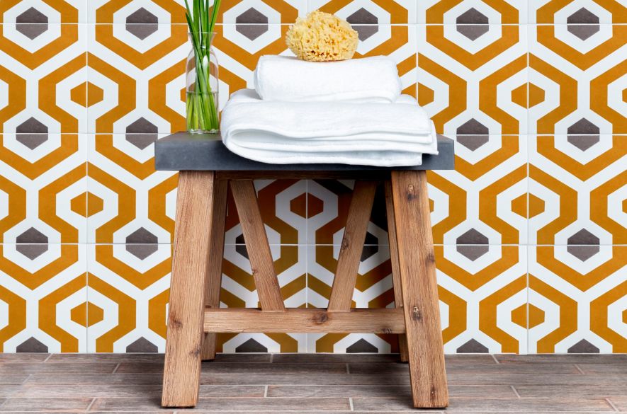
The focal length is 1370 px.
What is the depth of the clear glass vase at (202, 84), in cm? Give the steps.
Opposite edges: (204, 45), (203, 133)
Actual size ≈ 13.6 cm
Size in pixels = √((204 − 203)² + (133 − 45)²) = 88 px
Depth = focal length × actual size / size in pixels = 1370 × 13.6 / 88 = 211.7 cm
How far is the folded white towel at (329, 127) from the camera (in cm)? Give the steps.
Opposite edges: (221, 124), (436, 134)
Actual size ≈ 30.6 cm
Size in pixels = √((436 − 221)² + (134 − 124)²) = 215 px
Depth = focal length × actual size / size in pixels = 1370 × 30.6 / 215 = 195.0 cm
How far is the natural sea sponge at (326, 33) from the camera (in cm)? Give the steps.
Opposite edges: (285, 36), (359, 37)
Actual size ≈ 11.3 cm
Size in pixels = √((359 − 285)² + (37 − 36)²) = 74 px
Depth = focal length × actual size / size in pixels = 1370 × 11.3 / 74 = 209.2 cm
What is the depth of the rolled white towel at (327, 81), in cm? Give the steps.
Opposite edges: (254, 78), (399, 79)
Actual size ≈ 22.0 cm
Size in pixels = √((399 − 254)² + (79 − 78)²) = 145 px
Depth = focal length × actual size / size in pixels = 1370 × 22.0 / 145 = 207.9 cm
